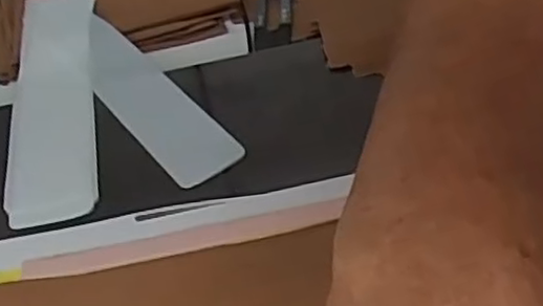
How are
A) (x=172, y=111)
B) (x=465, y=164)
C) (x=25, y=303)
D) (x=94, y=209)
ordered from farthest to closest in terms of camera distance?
(x=172, y=111)
(x=94, y=209)
(x=25, y=303)
(x=465, y=164)

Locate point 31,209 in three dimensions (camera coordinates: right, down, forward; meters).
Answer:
(-0.109, 0.025, 0.321)

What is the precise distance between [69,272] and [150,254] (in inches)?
1.32

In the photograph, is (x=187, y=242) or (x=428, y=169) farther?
(x=187, y=242)

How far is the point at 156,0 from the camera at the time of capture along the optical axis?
0.439 meters

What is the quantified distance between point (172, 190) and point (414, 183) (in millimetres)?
137

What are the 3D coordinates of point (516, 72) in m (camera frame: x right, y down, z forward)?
(0.081, -0.027, 0.235)

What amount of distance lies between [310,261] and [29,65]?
0.211m

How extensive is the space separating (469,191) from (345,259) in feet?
0.141

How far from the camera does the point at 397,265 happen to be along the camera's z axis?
8.13 inches

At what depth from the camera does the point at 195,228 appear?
30.2 centimetres

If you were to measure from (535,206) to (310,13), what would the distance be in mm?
219

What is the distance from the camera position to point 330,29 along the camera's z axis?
1.282ft

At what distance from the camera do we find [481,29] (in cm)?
25.3

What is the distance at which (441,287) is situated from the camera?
0.201m

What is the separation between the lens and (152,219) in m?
0.309

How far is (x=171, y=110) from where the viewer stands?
13.86 inches

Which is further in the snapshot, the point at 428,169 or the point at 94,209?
the point at 94,209

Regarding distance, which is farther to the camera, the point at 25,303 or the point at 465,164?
the point at 25,303

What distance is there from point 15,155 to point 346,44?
0.180 m

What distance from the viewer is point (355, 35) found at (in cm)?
38.6

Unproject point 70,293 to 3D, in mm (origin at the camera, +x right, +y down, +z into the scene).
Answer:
(-80, 56, 285)

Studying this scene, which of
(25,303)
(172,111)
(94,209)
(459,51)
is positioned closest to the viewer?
(459,51)
